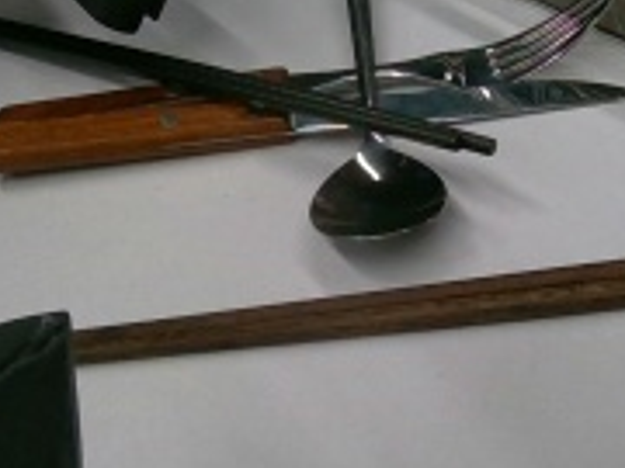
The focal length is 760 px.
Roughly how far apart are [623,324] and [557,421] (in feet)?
0.101

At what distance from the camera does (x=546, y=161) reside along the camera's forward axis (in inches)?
8.32

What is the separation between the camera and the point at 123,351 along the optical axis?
0.184 meters

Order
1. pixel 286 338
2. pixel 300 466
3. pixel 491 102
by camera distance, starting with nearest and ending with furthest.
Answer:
pixel 300 466, pixel 286 338, pixel 491 102

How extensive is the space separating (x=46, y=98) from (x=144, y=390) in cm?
14.4

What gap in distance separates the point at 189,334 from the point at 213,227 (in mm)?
41

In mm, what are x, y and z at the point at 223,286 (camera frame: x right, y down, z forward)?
(-23, 14, 198)

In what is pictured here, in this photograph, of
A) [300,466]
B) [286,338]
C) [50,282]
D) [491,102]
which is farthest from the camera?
[491,102]

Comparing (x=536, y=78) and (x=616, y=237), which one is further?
(x=536, y=78)

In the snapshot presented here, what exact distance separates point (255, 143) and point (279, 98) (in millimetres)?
16

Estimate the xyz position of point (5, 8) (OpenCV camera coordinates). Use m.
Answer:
(-0.131, -0.096, 0.337)

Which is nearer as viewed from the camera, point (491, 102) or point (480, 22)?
point (491, 102)

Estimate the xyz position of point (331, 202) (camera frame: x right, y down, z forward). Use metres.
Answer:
(0.005, -0.008, 0.198)

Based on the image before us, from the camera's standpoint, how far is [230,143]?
0.770 feet

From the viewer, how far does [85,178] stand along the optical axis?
0.241 meters

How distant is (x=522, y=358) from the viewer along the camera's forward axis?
16.6cm

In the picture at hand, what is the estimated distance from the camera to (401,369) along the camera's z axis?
170mm

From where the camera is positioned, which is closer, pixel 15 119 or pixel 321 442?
pixel 321 442

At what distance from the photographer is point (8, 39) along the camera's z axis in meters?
0.306

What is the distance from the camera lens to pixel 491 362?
16.7 cm

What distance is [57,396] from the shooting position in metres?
0.079

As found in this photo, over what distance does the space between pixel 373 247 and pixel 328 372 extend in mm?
40

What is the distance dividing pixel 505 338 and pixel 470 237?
0.111 feet
